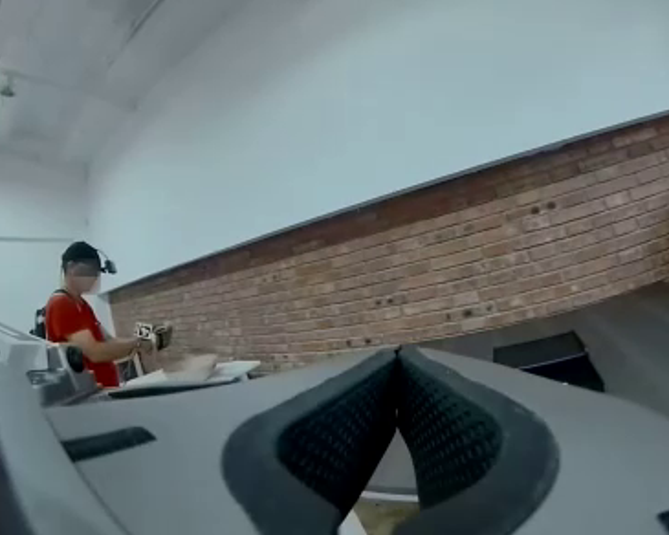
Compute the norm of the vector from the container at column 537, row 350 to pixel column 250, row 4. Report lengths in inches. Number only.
96.9
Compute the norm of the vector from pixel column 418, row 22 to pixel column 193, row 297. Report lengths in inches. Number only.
88.7
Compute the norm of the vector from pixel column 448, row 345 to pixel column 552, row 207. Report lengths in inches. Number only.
27.9
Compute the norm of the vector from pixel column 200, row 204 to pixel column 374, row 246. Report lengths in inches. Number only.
45.7
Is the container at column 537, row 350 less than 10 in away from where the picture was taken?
No.
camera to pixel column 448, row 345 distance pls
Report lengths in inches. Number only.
42.0
